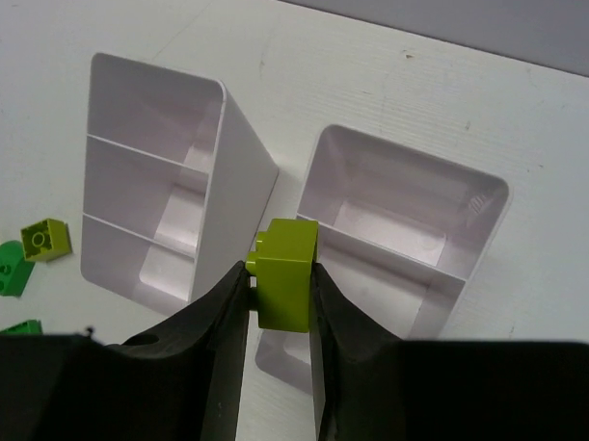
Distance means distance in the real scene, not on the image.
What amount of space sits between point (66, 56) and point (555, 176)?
48.7cm

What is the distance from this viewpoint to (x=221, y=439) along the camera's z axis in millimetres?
86

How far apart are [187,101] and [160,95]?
2.0 centimetres

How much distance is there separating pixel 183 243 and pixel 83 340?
310mm

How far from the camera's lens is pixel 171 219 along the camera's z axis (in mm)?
343

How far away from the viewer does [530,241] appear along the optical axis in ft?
0.930

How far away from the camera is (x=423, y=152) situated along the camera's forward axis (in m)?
0.178

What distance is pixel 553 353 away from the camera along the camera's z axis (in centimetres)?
3.3

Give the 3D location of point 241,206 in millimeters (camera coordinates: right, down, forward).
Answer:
(-39, -10, 277)

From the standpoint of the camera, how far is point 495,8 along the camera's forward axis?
0.910 feet

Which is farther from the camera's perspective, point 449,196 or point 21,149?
point 21,149

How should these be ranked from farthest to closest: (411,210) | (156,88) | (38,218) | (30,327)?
(38,218) > (30,327) > (411,210) > (156,88)

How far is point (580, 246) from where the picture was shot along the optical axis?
0.276 meters

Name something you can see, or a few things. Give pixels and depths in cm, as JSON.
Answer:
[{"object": "lime lego", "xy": [286, 272], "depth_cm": 12.7}]

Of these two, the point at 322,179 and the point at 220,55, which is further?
the point at 220,55

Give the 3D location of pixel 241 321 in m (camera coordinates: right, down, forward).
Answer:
(-0.016, 0.030, 0.112)

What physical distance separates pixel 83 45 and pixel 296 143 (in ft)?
0.878

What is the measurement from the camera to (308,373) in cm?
28.9
